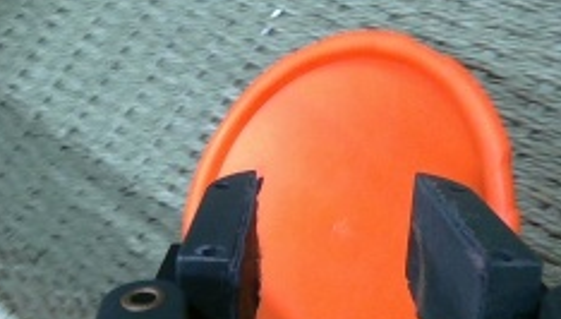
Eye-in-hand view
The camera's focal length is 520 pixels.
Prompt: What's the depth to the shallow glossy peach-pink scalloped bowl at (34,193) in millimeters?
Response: I can't spot any shallow glossy peach-pink scalloped bowl.

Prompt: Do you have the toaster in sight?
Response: no

Prompt: What's the 3D distance point (535,113) to point (106,257) in millimeters?
Response: 207 mm

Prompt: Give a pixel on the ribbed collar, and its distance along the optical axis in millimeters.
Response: I don't see the ribbed collar anywhere in the frame.

